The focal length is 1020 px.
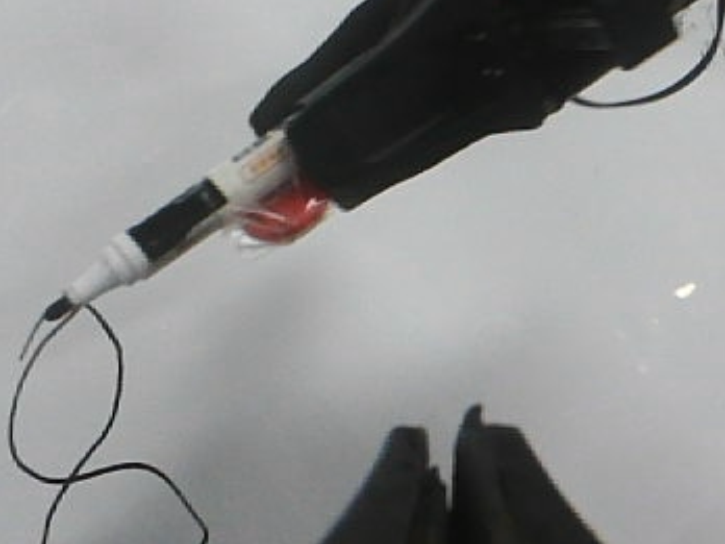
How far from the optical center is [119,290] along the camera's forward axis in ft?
1.38

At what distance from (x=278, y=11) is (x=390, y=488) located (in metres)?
0.41

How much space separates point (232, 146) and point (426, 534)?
0.38 m

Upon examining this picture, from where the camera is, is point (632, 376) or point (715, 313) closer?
point (632, 376)

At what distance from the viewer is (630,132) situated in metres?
0.62

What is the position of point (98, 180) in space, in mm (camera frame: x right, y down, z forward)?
(-105, -37, 424)

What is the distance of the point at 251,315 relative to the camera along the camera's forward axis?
1.489 feet

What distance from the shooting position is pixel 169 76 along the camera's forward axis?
1.480 ft

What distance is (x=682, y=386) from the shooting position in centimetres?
61.0

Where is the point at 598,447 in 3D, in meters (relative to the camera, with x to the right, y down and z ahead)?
(0.131, 0.097, 0.557)

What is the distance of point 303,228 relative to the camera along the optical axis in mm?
309

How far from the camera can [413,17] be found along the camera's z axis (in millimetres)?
296

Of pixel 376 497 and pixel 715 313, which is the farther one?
pixel 715 313

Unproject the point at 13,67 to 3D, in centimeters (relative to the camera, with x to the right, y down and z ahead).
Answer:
(-13.4, -7.9, 41.2)

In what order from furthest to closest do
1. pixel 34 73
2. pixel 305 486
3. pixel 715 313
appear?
pixel 715 313 > pixel 305 486 > pixel 34 73

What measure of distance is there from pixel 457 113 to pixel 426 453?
7.90 inches

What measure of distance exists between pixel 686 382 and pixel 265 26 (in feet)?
1.08

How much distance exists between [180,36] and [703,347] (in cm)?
37.2

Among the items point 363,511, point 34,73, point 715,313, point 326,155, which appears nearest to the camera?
point 363,511

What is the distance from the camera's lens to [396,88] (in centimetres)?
30.0

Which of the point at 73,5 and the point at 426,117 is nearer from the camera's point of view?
the point at 426,117

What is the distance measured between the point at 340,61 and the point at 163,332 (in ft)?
0.53

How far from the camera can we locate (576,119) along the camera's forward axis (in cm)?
59.9
